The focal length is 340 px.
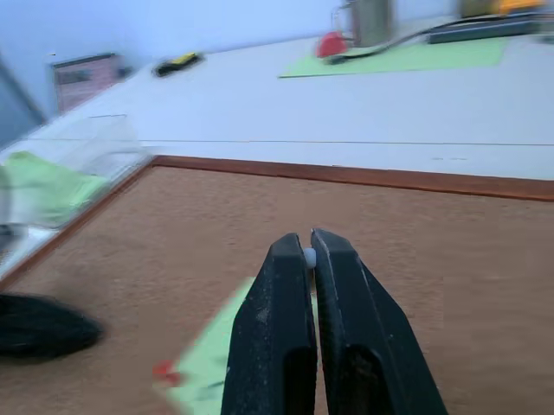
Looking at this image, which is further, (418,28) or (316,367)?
(418,28)

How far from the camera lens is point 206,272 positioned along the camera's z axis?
0.734ft

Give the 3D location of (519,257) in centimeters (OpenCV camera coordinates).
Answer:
(12.5, 2.5, 17.2)

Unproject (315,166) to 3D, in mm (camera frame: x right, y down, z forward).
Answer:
(34, -35, 283)

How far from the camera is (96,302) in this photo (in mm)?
231

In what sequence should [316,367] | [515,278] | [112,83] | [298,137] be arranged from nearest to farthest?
[316,367] → [515,278] → [298,137] → [112,83]

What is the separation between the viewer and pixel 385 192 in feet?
0.783

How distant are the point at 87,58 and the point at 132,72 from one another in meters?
0.140

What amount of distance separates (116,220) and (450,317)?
274 millimetres

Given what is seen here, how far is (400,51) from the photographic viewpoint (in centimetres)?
47.4

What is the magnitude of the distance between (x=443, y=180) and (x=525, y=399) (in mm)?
138

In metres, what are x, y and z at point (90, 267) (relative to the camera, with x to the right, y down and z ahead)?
(-0.143, 0.046, 0.263)

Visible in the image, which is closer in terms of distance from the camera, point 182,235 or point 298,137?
point 182,235

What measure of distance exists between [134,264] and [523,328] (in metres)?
0.236

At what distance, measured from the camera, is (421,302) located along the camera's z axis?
16.7 centimetres

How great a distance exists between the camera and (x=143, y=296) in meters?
0.222

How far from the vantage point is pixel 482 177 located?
22.0 centimetres

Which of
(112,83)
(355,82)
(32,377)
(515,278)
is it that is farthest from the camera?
(112,83)

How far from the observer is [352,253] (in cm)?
8.0

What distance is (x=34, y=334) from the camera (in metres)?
0.190

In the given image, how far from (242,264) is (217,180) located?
0.117 meters

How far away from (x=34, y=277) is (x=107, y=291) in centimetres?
8.8

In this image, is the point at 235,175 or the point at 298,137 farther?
the point at 298,137
